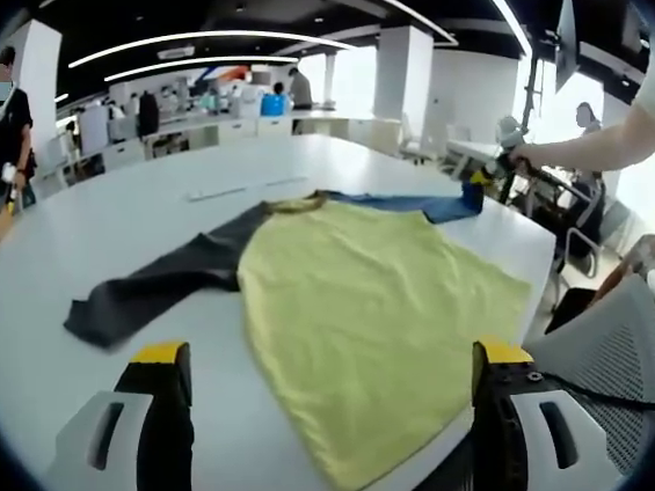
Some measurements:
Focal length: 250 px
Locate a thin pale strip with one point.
232,189
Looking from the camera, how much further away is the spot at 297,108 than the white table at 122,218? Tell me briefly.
by 375.1 cm
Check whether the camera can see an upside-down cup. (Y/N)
N
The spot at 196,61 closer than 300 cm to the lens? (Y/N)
N
